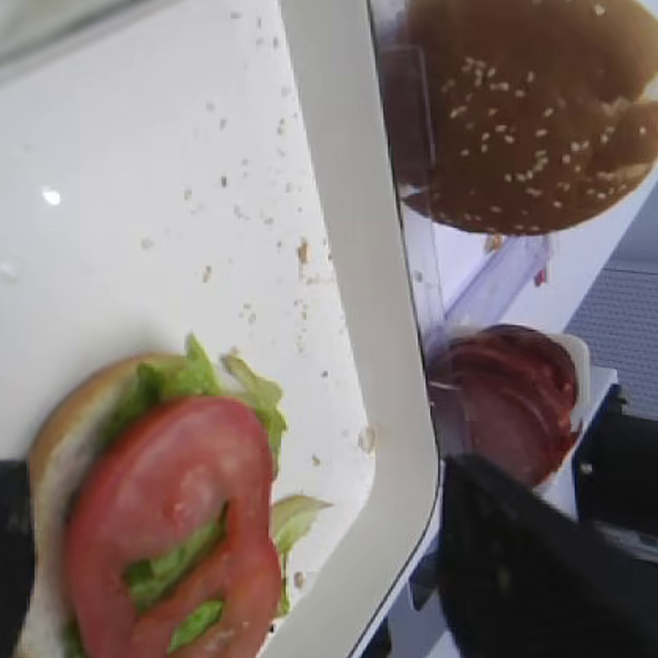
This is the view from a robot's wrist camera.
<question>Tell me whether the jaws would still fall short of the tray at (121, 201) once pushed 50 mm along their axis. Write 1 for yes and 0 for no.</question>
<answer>1</answer>
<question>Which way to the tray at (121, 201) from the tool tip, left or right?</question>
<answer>left</answer>
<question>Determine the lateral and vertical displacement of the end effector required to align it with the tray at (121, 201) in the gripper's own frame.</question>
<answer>28 mm left, 31 mm up</answer>
